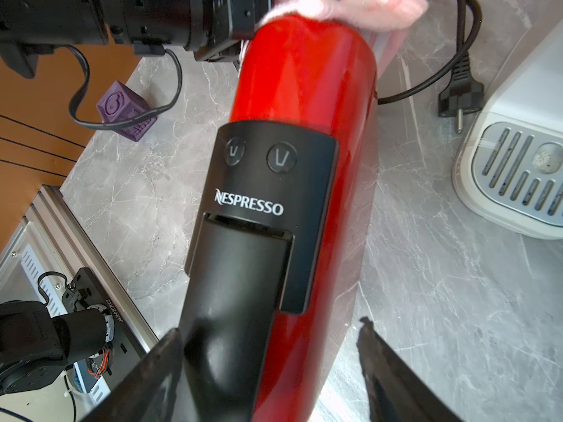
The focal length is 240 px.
[INFO] range to the spot at pixel <311, 103> (metres): 0.108
[INFO] distance camera to the spot at pixel <335, 213> (metres): 0.114
[INFO] the spot at pixel <413, 191> camera depth (metres): 0.270
[INFO] depth to the spot at pixel <496, 293> (metres): 0.238
[INFO] closer to camera (the spot at pixel <382, 189> vs the spot at pixel <51, 125>): spot at pixel <382, 189>
